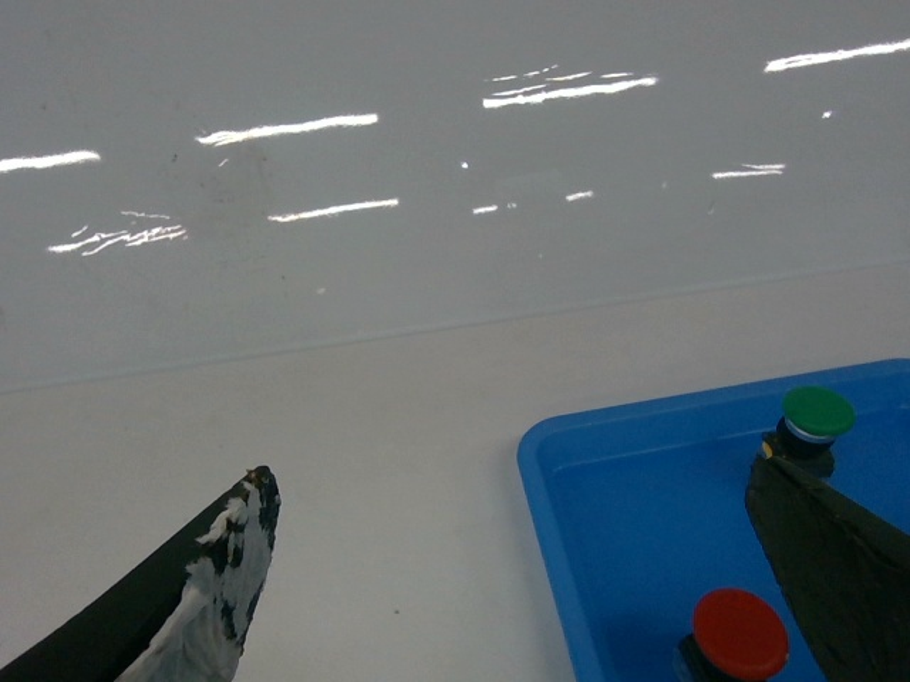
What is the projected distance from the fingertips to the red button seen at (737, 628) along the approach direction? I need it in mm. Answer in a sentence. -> Along the gripper's pointing direction, the red button seen at (737, 628) lies ahead of the fingertips by 72 mm.
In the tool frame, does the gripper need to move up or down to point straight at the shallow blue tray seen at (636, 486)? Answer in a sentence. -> For pointing at the shallow blue tray seen at (636, 486), the required vertical shift in gripper coordinates is down.
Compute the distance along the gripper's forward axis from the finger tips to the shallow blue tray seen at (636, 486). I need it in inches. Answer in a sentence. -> Counting only the direction the gripper points, the shallow blue tray seen at (636, 486) is ahead of the jaw tips by 8.4 in.
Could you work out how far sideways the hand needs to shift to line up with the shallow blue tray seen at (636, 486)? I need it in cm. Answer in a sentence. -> Compared with the fingertips, the shallow blue tray seen at (636, 486) sits off to the side by 10.6 cm to the right.
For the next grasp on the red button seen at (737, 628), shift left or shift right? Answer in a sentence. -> To line up with the red button seen at (737, 628), the gripper must shift right.
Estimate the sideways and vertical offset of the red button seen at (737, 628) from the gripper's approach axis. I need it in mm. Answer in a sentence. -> To center the red button seen at (737, 628) on the tool axis, the gripper moves 104 mm to the right and 149 mm down.
